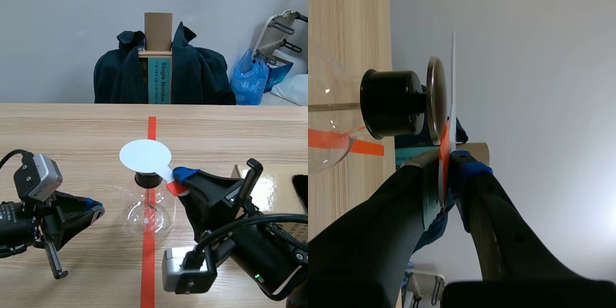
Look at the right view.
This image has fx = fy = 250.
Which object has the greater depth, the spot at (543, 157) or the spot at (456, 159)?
spot at (543, 157)
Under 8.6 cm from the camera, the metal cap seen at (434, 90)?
nope
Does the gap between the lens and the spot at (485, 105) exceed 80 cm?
yep
